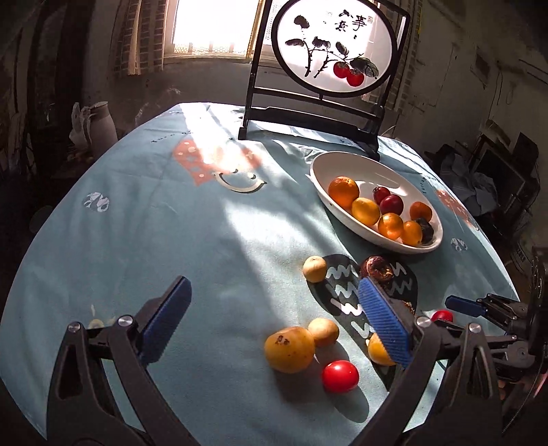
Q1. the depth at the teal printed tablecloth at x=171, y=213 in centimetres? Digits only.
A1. 23.1

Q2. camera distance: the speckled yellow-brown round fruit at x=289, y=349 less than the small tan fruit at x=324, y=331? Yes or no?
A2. yes

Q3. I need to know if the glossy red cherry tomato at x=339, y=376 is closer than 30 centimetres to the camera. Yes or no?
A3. yes

